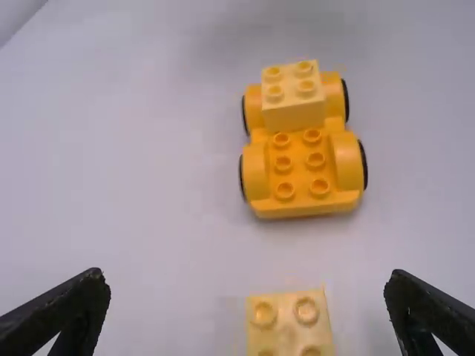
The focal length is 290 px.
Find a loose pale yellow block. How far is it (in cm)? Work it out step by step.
Location: (286, 326)
Edge pixels: (247, 323), (330, 322)
Size in pixels = sqrt((330 - 247)^2 + (323 - 322)^2) = 83 px
Physical size ≈ 3.1 cm
Depth = focal length * physical size / size in pixels = 290 * 3.1 / 83 = 10.8 cm
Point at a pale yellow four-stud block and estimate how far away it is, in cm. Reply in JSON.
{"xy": [295, 110], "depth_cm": 14.8}
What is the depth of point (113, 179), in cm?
19.9
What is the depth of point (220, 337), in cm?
12.9
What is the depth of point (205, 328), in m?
0.13
